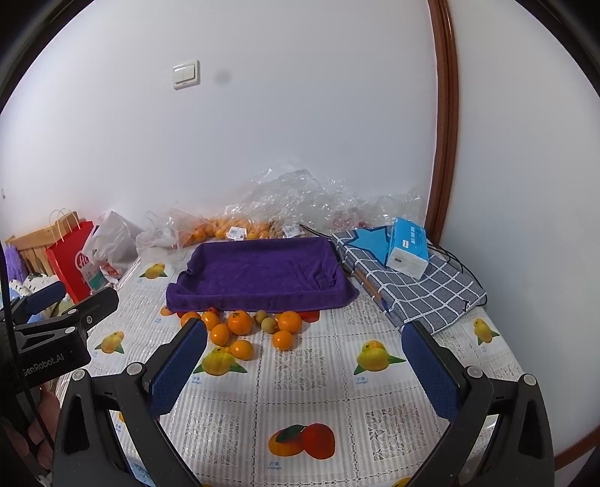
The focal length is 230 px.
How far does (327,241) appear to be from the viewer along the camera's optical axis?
56.3cm

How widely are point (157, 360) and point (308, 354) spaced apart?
0.985 feet

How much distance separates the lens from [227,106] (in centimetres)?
53.9

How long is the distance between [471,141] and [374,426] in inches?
28.77

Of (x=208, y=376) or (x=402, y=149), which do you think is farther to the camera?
(x=402, y=149)

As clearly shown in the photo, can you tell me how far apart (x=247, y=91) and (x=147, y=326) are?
64.2 centimetres

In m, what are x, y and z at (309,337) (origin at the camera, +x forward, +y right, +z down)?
(0.369, 0.008, 0.137)

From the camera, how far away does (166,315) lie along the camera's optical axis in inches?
15.56

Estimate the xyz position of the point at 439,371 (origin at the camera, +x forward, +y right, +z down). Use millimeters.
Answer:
(70, 52, 44)

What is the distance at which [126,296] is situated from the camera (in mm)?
429

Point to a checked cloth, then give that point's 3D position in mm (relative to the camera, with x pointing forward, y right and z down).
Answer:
(420, 292), at (429, 238, 77)

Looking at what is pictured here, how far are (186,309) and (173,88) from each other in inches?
25.25

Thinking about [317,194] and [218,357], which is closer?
[218,357]

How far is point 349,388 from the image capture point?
0.28 meters

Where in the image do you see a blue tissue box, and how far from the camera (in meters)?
(407,247), 0.457 meters

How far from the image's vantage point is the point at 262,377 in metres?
0.30

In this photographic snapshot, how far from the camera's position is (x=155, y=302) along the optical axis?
1.391 ft

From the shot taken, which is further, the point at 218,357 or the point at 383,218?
the point at 383,218

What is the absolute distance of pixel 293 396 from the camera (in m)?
0.28
